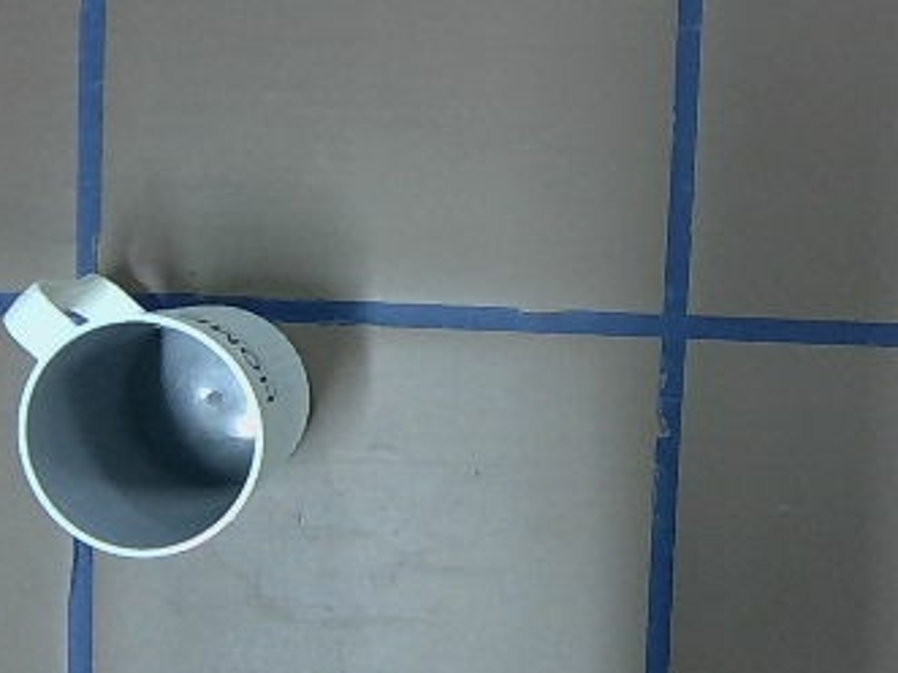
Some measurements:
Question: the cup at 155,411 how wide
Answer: 11.2 centimeters.

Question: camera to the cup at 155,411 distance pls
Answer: 52.6 centimeters.

